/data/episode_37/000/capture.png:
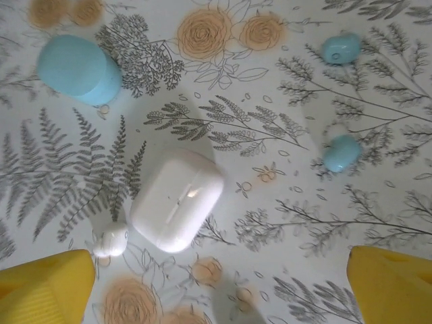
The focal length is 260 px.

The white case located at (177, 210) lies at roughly 0.152 metres from the camera.
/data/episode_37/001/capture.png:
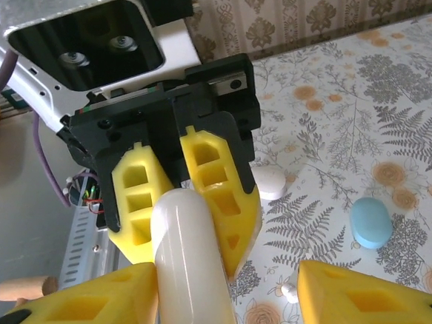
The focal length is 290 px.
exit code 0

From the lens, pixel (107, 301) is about 0.069 metres away.
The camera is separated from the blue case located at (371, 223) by 0.319 metres.
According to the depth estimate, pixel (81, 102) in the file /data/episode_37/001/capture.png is 0.366 metres from the camera.
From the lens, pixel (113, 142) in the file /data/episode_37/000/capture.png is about 0.190 metres away.
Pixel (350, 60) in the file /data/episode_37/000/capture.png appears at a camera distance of 0.157 metres.
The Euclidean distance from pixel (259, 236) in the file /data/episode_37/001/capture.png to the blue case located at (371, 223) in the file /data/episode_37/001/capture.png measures 0.133 metres.
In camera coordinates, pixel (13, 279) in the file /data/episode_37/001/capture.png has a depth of 0.422 metres.
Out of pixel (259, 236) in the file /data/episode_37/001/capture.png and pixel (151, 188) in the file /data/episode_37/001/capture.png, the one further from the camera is pixel (259, 236) in the file /data/episode_37/001/capture.png.
